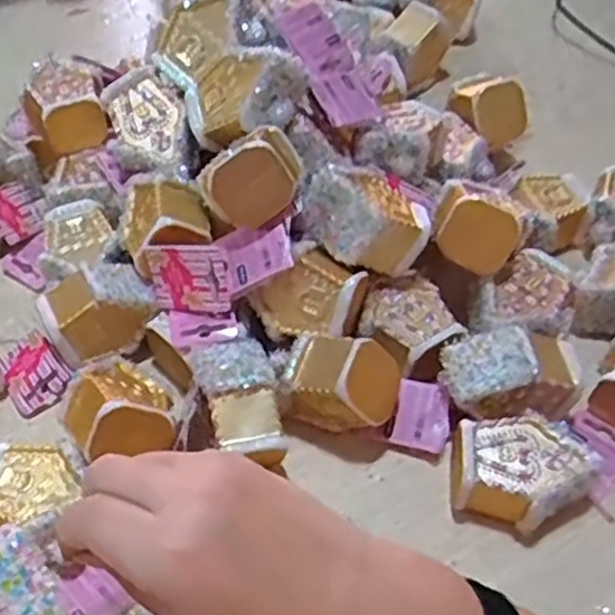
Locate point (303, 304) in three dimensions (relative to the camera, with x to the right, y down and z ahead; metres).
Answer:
(-0.003, -0.001, 0.505)

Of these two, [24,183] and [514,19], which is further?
[514,19]

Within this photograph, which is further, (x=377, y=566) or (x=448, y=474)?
(x=448, y=474)

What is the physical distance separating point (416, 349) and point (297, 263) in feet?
0.324

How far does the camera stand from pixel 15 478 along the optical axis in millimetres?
434

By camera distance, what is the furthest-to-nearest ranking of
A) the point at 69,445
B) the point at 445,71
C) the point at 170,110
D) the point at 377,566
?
the point at 445,71
the point at 170,110
the point at 69,445
the point at 377,566

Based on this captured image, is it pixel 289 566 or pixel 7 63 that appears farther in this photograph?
pixel 7 63

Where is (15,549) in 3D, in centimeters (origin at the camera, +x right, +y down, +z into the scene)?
(-11.5, 9.6, 28.1)

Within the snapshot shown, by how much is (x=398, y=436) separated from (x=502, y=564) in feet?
0.337

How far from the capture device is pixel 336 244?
0.515m

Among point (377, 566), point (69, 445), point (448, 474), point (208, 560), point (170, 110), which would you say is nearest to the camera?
point (208, 560)

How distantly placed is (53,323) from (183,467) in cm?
26.9

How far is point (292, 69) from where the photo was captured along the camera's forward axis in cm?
53.0

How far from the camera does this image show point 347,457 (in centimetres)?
51.0

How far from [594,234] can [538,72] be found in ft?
0.849

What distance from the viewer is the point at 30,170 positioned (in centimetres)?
64.6

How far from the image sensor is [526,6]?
2.881 ft

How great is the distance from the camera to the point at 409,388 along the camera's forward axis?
509 millimetres

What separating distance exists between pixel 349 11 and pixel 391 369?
0.337 meters

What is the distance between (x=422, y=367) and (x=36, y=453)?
10.10 inches

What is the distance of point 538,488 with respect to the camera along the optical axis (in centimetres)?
44.3

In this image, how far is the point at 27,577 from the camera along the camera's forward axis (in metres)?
0.279

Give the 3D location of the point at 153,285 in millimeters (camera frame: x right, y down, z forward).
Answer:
(-108, -15, 518)
